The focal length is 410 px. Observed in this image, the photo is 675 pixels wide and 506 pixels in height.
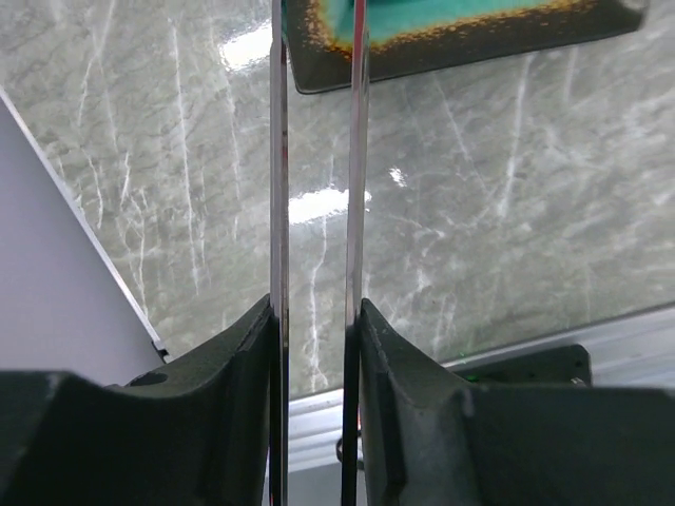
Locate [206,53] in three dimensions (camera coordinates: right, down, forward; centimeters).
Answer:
(-8.6, -13.4, 27.0)

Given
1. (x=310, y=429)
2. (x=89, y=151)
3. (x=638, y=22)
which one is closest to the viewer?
(x=638, y=22)

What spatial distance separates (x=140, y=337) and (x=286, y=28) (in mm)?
290

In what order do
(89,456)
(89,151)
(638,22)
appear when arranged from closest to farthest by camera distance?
(89,456), (638,22), (89,151)

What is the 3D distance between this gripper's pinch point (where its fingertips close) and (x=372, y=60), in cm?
17.2

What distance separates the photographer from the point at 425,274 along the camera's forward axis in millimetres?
332

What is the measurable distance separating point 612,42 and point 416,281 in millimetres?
206

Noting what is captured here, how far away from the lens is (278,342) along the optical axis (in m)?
0.12

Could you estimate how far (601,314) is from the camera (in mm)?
342

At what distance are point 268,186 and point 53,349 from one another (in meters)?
0.20

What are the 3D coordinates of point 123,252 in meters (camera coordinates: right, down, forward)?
(-0.172, -0.003, 0.333)

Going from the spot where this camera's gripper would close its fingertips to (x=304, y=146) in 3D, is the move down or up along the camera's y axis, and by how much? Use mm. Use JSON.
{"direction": "up", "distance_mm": 96}

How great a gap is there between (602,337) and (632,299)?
40 mm

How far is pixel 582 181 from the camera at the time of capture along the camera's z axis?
0.30 metres

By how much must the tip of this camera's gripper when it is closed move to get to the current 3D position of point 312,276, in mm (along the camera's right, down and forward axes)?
(-13, -1, 187)

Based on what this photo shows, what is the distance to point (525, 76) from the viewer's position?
0.884 ft

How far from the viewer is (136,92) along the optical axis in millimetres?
282

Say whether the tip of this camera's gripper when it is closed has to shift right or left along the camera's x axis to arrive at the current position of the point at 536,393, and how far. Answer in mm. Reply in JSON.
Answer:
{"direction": "right", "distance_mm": 23}

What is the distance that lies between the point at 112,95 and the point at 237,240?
0.436 feet

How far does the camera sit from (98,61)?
0.27 metres

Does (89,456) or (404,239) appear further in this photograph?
(404,239)

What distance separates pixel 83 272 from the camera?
1.122 feet

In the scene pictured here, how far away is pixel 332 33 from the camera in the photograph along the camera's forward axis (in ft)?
0.81

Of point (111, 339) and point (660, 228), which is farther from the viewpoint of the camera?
point (111, 339)

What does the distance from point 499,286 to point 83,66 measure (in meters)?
0.34

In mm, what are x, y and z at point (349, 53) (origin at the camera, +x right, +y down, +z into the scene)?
(8, -123, 250)

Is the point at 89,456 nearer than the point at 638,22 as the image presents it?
Yes
